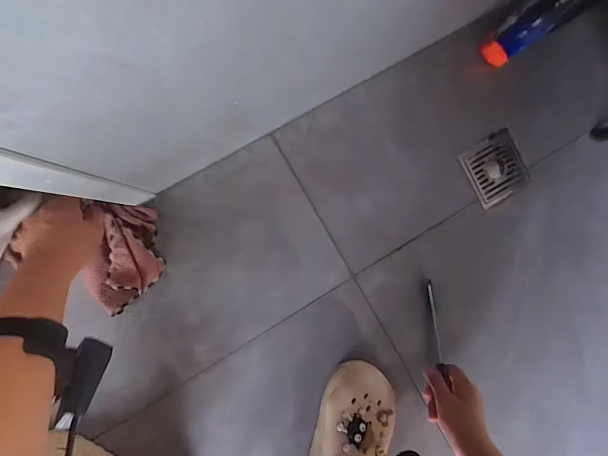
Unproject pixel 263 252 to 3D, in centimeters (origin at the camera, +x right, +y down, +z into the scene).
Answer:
(-5.9, 3.5, 50.5)

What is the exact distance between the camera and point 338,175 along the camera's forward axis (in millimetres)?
511

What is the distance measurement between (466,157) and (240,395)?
1.630 feet

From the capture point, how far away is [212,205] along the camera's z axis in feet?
1.60

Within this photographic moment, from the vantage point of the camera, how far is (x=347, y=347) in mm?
518

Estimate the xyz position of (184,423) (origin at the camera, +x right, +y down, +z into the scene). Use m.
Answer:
(-0.167, 0.273, 0.488)

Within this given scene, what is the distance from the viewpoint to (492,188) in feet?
1.82

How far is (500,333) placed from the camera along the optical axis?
2.305 feet

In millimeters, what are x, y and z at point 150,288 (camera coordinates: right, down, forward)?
(-208, 81, 470)

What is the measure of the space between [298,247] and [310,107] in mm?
206

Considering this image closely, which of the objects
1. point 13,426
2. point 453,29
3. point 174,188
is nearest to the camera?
point 13,426

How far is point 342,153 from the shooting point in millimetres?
509

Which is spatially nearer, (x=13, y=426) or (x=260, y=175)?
(x=13, y=426)

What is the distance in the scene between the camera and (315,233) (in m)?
0.51

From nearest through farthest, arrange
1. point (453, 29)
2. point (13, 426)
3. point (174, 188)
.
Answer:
point (13, 426)
point (174, 188)
point (453, 29)

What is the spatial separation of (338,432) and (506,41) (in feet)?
1.95

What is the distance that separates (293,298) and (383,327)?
14.4cm

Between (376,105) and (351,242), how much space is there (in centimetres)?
21.0

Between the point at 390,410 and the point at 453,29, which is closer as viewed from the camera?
the point at 390,410

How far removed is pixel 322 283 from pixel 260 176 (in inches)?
7.01

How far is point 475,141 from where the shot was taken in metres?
0.55

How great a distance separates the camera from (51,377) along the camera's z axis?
27.4 cm

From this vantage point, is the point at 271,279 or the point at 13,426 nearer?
the point at 13,426
